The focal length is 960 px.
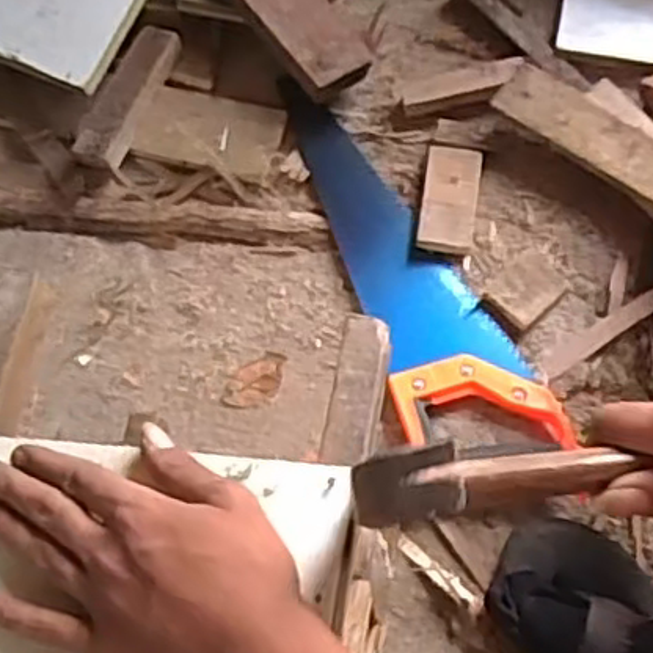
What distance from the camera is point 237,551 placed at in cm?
39.8

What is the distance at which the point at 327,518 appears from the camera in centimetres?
43.6

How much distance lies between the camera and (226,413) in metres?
0.750

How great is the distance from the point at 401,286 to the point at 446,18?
26.6 cm

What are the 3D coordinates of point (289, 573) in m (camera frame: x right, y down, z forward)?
(-0.015, 0.104, 0.397)

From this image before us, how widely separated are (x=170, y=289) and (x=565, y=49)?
39.3 cm

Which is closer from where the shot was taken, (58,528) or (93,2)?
(58,528)

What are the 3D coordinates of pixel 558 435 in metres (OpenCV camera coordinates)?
(0.173, 0.082, 0.714)

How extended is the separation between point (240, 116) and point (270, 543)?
521mm

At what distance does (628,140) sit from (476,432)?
0.859 feet

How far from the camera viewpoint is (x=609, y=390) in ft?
2.469

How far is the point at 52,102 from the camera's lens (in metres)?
0.875

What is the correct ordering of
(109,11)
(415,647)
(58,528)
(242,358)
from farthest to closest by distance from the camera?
(109,11) → (242,358) → (415,647) → (58,528)

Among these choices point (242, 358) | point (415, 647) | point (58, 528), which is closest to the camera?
point (58, 528)

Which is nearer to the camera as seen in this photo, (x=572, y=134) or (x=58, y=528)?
(x=58, y=528)

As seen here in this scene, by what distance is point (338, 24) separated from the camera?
85.8 centimetres

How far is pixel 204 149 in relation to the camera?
2.763 feet

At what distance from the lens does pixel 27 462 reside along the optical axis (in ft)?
1.505

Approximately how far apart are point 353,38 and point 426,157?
12.5 centimetres

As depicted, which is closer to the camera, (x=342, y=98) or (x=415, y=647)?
(x=415, y=647)

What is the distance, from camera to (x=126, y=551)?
1.326 ft

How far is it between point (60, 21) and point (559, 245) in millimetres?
470

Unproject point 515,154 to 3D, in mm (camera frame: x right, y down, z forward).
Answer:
(157, -141, 808)
